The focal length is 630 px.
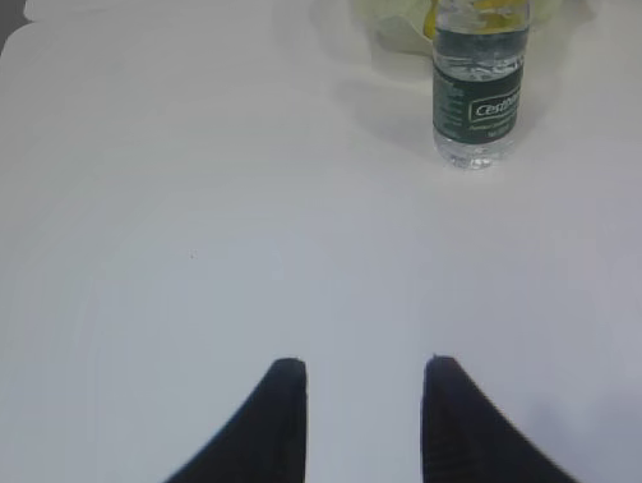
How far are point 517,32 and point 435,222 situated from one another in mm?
124

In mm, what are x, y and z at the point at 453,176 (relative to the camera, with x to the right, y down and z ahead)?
(90, -44, 423)

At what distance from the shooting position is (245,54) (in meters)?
0.545

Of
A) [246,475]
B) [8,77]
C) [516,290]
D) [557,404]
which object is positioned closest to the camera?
[246,475]

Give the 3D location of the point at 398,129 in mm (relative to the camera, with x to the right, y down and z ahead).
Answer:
(57, -82, 458)

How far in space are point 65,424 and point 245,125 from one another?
0.246 m

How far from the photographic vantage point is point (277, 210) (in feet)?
1.409

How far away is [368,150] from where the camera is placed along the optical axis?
1.479 feet

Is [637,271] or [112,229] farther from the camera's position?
[112,229]

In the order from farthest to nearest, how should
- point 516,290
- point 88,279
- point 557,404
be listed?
point 88,279, point 516,290, point 557,404

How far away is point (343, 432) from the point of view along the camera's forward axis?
1.082 ft

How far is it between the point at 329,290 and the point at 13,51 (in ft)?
1.341

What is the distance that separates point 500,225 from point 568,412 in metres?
0.125

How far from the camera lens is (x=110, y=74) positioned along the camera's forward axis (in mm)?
555

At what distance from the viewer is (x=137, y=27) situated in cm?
59.2

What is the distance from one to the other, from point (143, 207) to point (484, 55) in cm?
25.2

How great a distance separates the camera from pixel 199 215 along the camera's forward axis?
0.437 m

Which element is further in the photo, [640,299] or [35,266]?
[35,266]

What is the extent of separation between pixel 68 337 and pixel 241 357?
4.35 inches

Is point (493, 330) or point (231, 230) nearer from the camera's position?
point (493, 330)

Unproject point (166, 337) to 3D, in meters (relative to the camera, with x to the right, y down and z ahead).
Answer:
(-0.092, 0.057, 0.381)

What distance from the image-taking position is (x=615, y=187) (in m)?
0.398

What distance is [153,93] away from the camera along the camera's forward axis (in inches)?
20.88
